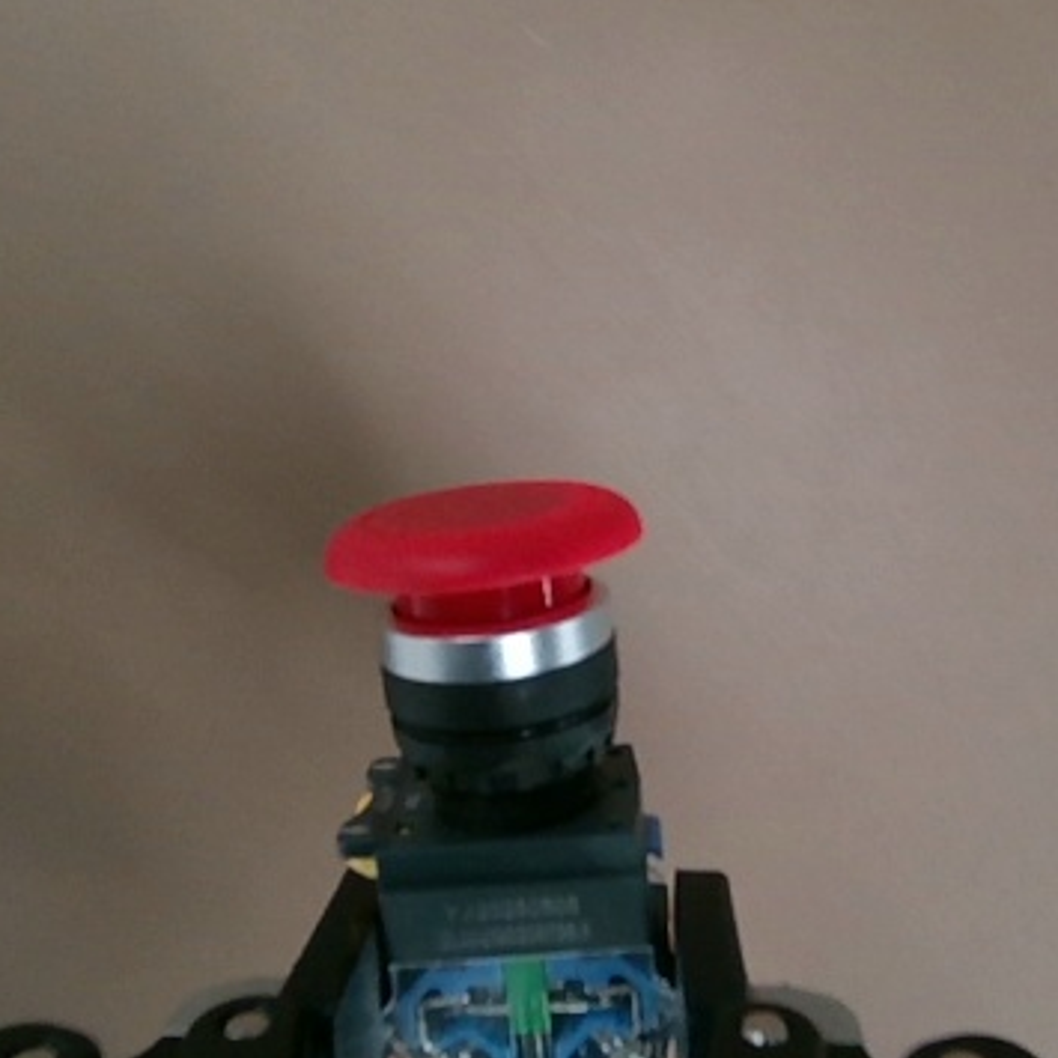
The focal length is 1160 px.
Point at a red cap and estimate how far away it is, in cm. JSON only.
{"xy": [484, 543], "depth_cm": 13.5}
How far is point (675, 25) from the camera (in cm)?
32.7
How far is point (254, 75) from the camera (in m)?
0.320
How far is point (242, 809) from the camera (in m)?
0.346
